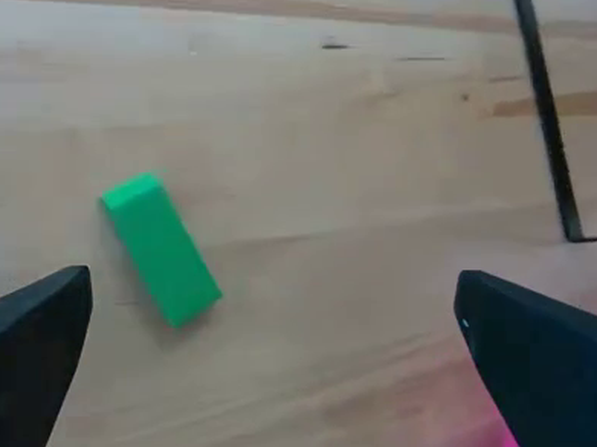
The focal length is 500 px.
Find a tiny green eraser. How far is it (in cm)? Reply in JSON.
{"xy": [177, 278], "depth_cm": 16.2}
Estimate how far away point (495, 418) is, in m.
0.21
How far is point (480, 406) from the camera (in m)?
0.21
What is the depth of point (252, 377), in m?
0.17
